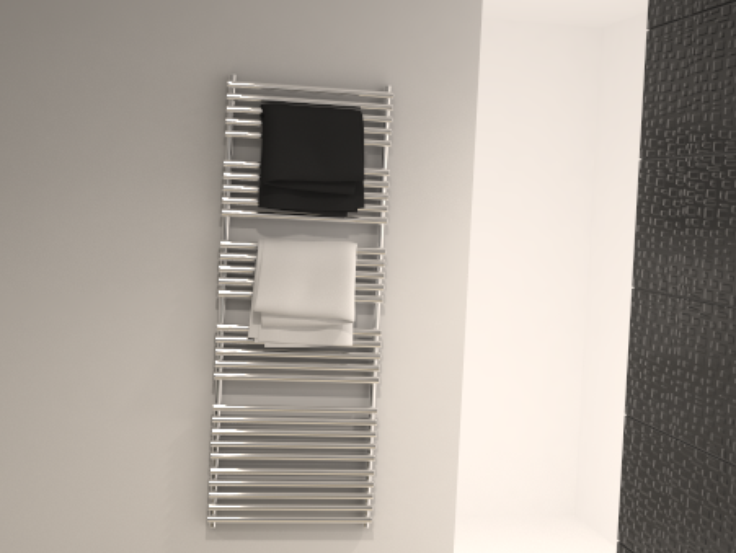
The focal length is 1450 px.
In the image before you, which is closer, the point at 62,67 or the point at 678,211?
the point at 678,211

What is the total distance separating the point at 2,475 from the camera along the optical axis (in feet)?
13.5

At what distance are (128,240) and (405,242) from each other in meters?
0.79

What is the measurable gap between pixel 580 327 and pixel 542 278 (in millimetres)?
327

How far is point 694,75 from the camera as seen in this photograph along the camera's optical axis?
2808mm

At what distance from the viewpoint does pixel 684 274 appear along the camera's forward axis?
2.82 metres

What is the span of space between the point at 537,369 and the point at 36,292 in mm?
3803

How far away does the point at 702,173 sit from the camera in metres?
2.74

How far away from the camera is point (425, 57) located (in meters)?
4.21

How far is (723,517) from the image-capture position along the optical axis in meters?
2.57

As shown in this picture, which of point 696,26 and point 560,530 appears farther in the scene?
point 560,530

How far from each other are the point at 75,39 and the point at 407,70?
36.6 inches

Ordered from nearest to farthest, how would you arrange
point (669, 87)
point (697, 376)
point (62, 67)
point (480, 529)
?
point (697, 376)
point (669, 87)
point (62, 67)
point (480, 529)

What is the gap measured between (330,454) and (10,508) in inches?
35.3

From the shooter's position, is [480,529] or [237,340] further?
[480,529]

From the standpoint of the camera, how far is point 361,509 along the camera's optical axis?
4219 millimetres

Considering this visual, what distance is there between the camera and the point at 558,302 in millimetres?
7417

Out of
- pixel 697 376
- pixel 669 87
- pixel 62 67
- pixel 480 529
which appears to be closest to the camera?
pixel 697 376

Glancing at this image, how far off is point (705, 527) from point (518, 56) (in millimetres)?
4922

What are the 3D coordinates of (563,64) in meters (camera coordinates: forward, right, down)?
(7.35, 1.00, -1.09)

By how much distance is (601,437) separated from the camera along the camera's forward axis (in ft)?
23.3

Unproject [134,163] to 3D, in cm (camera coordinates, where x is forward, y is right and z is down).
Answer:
(411, -65, -32)

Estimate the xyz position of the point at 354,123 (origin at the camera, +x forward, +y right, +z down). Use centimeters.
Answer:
(410, -3, -43)
